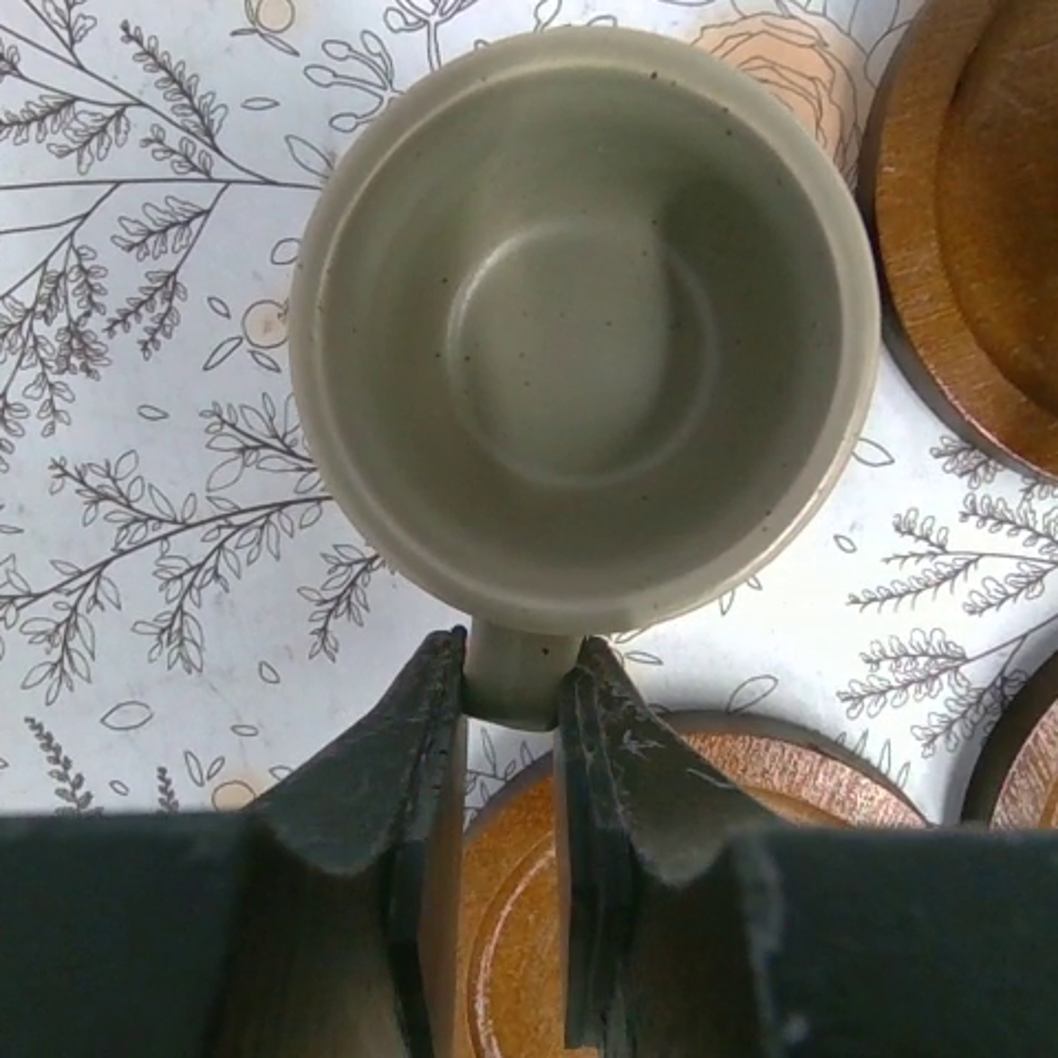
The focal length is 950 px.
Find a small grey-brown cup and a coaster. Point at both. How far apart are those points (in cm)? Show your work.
Small grey-brown cup: at (589, 281), depth ≈ 12.9 cm
Coaster: at (1050, 362), depth ≈ 16.5 cm
Gap across the image ≈ 8.3 cm
Depth gap = 16.5 - 12.9 = 3.6 cm
Distance = √(gap across the image² + depth gap²) = √(8.3² + 3.6²) = 9.0 cm
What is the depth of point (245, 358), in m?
0.177
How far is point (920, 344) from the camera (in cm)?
16.2
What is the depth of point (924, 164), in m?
0.158
